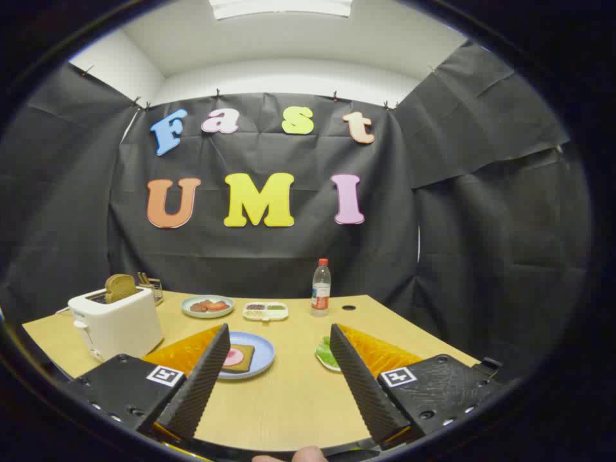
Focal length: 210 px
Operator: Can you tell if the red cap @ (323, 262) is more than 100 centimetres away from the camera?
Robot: no
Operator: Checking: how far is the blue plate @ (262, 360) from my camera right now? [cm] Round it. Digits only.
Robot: 35
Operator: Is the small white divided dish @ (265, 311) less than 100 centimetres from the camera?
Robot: yes
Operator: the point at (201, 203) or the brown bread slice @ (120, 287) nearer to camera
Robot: brown bread slice @ (120, 287)
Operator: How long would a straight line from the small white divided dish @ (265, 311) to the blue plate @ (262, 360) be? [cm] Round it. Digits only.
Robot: 34
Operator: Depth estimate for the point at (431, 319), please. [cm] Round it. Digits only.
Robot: 83
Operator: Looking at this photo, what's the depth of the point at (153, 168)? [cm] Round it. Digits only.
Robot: 90
